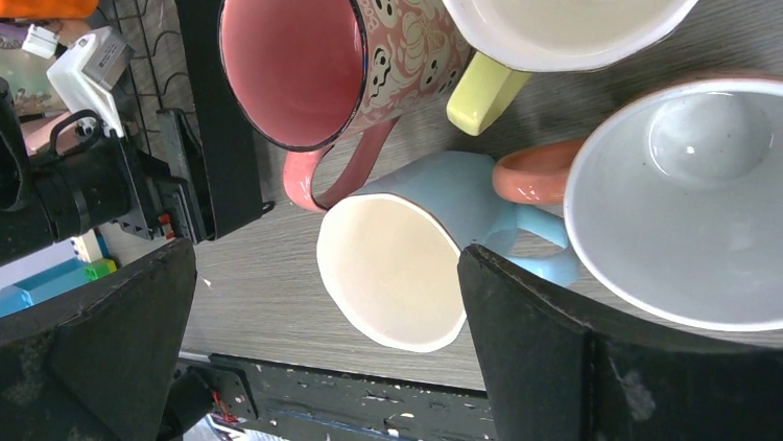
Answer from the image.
hand lateral shift for the orange mug @ x=529, y=177:
Right by 8.4 cm.
lateral correction for the pink mug @ x=345, y=48:
Right by 1.0 cm.
fingers to the pink mug @ x=345, y=48 forward along the tool axis:
16.4 cm.
fingertip plane to the orange mug @ x=529, y=177:
4.4 cm.
